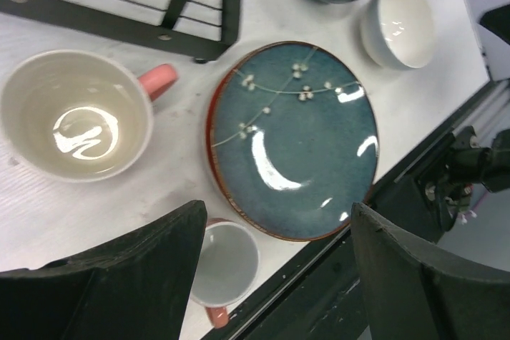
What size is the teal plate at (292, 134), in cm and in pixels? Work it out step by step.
Actual span ≈ 20.8 cm
Opposite edges: (292, 42), (292, 240)
Span in the image = 240 − 42 = 198 px
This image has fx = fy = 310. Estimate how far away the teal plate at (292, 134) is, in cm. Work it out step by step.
Depth = focal length × actual span ÷ span in the image = 310 × 20.8 ÷ 198 = 32.6 cm
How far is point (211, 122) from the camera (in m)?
0.28
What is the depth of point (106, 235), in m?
0.28
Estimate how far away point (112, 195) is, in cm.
28.7
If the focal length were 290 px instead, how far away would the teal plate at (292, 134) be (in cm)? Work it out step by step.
Depth = focal length × actual span ÷ span in the image = 290 × 20.8 ÷ 198 = 30.5 cm
